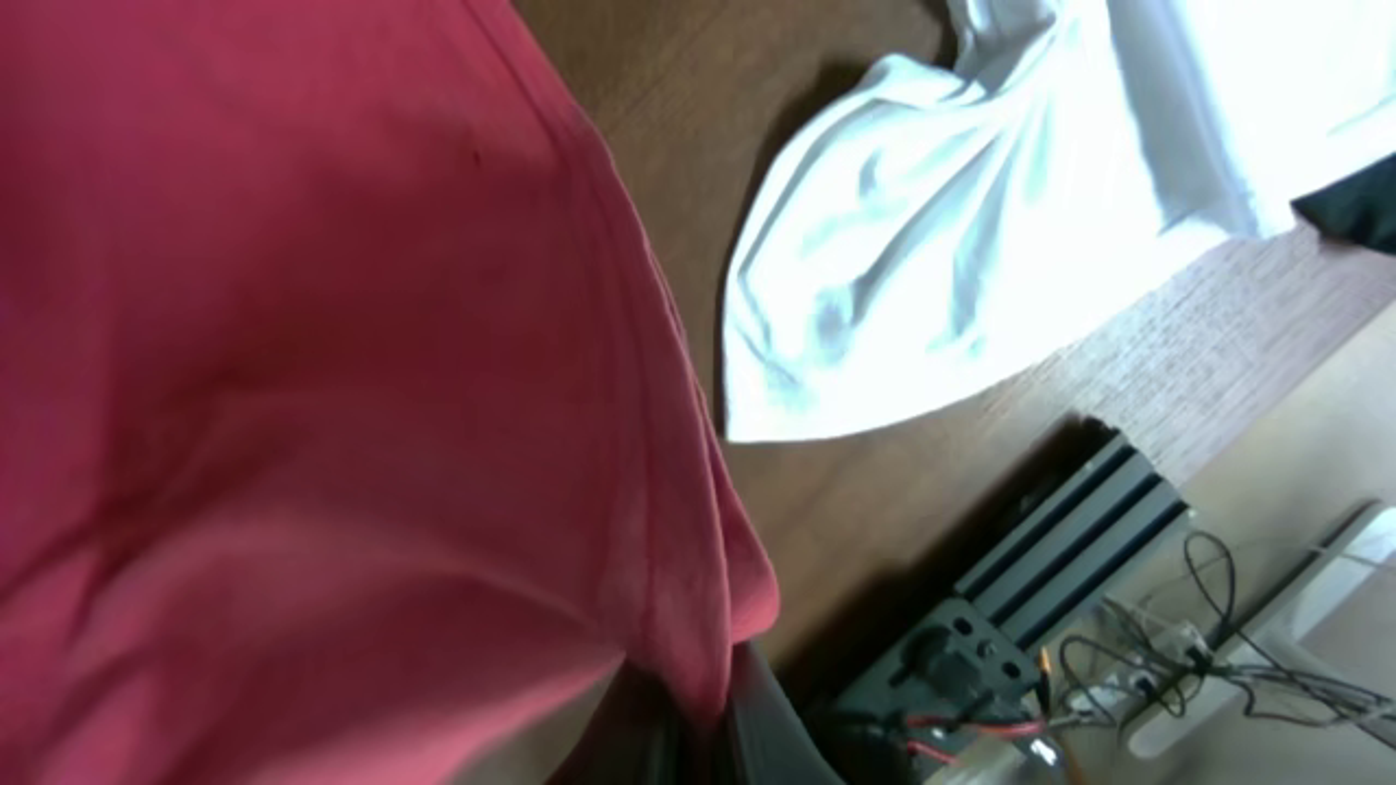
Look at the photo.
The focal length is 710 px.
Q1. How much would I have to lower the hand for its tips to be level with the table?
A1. Approximately 223 millimetres.

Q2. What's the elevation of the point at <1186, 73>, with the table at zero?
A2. Approximately 22 millimetres.

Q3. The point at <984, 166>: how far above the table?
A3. Approximately 15 millimetres.

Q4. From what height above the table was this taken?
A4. Approximately 307 millimetres.

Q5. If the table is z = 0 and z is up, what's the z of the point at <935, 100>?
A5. Approximately 26 millimetres.

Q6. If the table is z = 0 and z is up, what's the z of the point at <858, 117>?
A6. Approximately 17 millimetres.

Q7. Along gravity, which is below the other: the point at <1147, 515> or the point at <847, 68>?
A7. The point at <847, 68>.

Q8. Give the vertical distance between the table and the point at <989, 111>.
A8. Approximately 28 millimetres.

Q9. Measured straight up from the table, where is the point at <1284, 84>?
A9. Approximately 21 millimetres.

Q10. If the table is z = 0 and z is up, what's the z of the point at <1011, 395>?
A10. Approximately 0 millimetres.

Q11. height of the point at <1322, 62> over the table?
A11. Approximately 16 millimetres.

